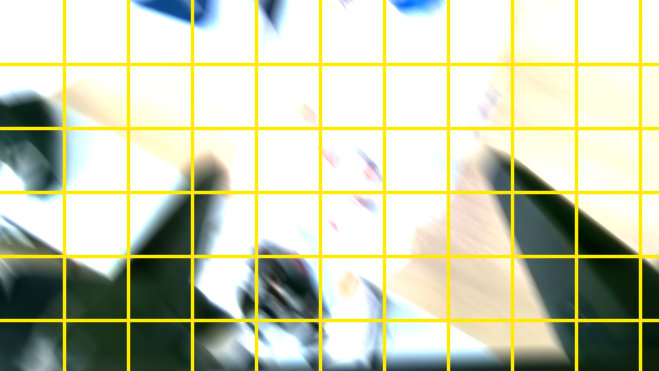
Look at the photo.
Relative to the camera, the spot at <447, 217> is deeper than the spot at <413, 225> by 8.3 cm.
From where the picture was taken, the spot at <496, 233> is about 20.6 cm away.
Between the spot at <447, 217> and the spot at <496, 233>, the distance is 3.0 cm.
